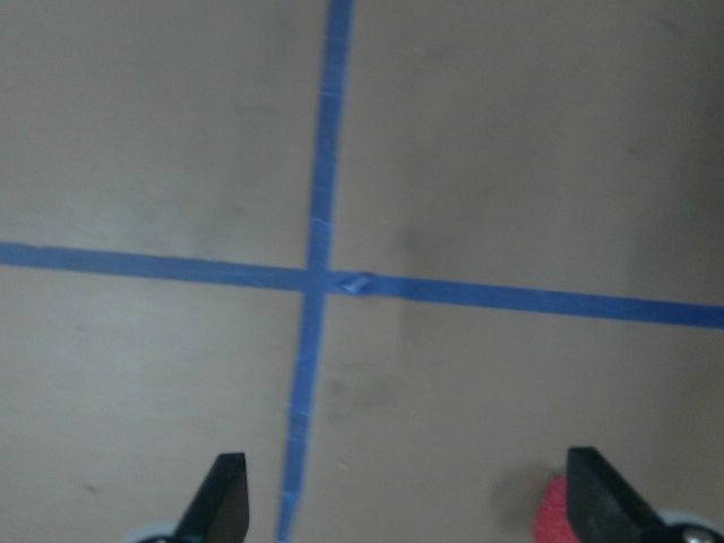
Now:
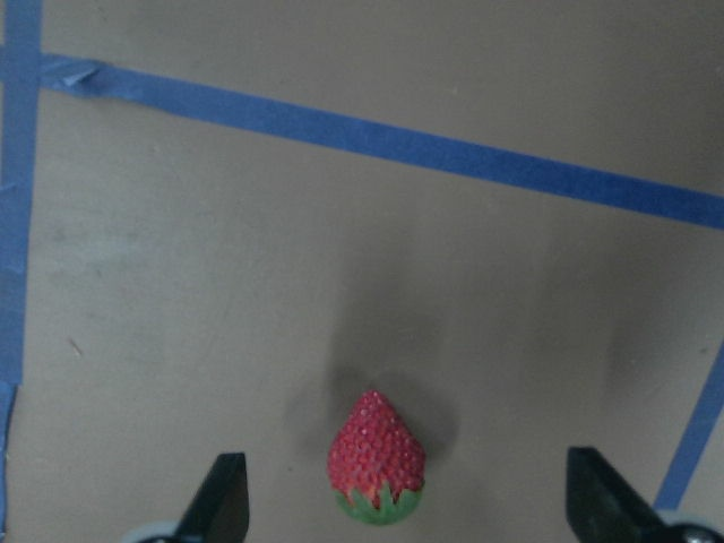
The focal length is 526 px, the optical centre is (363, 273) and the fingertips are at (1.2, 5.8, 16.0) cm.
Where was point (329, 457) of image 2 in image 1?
[533, 529]
